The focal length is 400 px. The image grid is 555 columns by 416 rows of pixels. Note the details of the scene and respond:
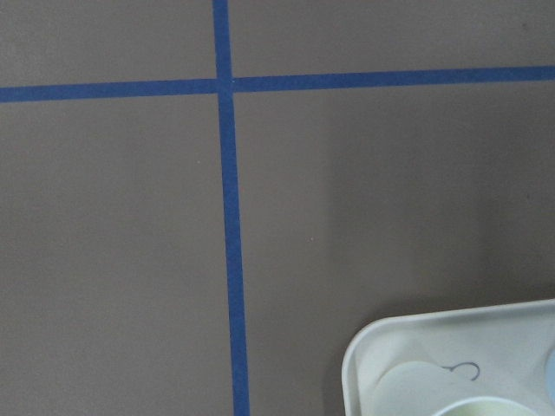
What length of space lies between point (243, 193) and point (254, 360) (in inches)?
4.13

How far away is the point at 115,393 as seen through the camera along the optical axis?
0.815ft

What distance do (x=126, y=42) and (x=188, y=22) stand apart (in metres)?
0.04

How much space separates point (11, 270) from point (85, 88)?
0.12 meters

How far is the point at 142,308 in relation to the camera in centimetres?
25.2

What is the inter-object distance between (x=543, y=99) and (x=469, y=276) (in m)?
0.13

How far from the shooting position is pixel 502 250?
0.26m

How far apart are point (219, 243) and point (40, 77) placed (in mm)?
157

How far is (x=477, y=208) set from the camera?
0.863 feet

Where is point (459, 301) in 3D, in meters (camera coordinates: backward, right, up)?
(-0.259, 0.116, -0.058)

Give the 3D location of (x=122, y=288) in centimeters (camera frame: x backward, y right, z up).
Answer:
(-25.3, -9.7, -4.9)

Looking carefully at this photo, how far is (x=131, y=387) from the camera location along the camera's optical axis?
0.25 metres

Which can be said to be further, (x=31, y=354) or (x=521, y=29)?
(x=521, y=29)

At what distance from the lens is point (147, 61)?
261mm

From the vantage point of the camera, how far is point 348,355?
0.24 m

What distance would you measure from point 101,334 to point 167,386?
52 mm

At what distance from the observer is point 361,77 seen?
0.27 metres

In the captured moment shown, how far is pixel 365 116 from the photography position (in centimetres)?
26.4

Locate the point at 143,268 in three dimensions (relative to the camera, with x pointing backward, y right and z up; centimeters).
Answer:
(-25.4, -8.4, -3.6)

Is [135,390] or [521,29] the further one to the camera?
[521,29]
